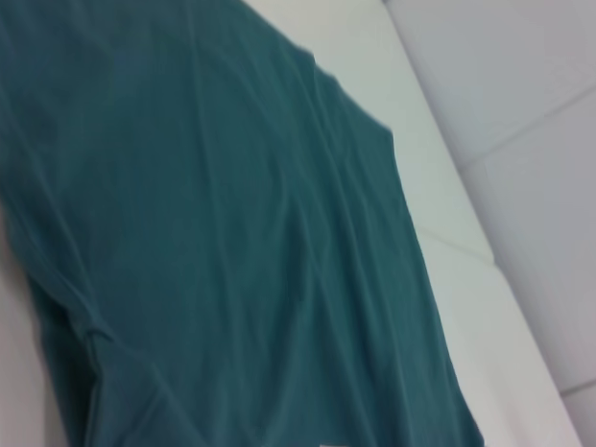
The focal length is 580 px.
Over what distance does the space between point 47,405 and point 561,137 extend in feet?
2.807

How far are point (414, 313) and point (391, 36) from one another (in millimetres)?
653

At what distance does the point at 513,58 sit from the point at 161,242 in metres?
0.812

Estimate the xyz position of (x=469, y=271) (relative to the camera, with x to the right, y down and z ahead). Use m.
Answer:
(0.224, 0.063, 0.769)

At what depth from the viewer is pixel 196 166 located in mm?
405

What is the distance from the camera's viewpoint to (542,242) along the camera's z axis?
2.925 feet

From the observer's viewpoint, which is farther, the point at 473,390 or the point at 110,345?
the point at 473,390

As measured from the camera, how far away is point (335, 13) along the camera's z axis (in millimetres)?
851

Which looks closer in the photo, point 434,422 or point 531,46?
point 434,422

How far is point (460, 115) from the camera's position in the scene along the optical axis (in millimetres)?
1011

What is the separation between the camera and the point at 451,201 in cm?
86.1

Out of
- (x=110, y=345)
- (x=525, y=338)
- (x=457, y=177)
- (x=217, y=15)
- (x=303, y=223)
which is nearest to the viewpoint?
(x=110, y=345)

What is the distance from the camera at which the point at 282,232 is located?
0.444m

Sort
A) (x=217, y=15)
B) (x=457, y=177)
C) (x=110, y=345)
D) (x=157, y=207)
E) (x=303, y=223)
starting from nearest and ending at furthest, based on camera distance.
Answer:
(x=110, y=345) → (x=157, y=207) → (x=303, y=223) → (x=217, y=15) → (x=457, y=177)

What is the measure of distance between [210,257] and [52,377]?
13.4cm

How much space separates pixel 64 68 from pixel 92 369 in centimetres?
18.3

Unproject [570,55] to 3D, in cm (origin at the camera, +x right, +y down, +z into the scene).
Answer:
(42.0, -26.0, 91.7)

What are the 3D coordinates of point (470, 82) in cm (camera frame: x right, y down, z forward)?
(29.4, -24.2, 100.8)

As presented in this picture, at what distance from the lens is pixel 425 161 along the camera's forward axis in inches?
33.78

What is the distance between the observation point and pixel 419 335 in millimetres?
535

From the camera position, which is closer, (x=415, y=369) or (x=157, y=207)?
(x=157, y=207)

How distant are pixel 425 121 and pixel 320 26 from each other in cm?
27.7

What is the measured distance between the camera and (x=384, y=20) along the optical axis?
1.064 meters
